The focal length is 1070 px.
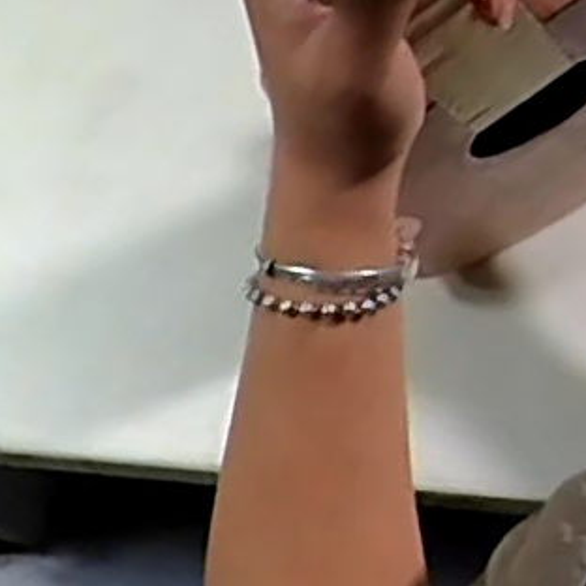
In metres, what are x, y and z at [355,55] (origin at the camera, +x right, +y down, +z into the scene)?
(0.016, -0.059, 0.262)

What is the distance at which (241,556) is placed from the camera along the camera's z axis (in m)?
0.351

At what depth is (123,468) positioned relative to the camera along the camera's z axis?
0.624m

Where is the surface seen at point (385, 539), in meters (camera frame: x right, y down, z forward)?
(0.030, 0.079, 0.357)

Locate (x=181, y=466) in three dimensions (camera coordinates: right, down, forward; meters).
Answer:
(-0.064, 0.098, 0.619)

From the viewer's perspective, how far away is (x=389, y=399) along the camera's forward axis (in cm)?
34.4

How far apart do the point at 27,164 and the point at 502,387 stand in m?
0.316

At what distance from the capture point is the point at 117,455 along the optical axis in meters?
0.625

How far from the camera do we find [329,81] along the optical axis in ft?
0.895

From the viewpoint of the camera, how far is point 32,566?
4.200 ft

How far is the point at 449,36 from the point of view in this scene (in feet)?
1.062

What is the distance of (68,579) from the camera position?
1.271 meters

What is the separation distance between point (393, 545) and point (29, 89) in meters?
0.421

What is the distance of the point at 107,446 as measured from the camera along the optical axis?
0.628 meters

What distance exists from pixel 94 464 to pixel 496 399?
0.765ft

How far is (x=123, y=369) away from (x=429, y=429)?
0.599 feet

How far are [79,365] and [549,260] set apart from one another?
288 millimetres

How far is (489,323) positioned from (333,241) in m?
0.337
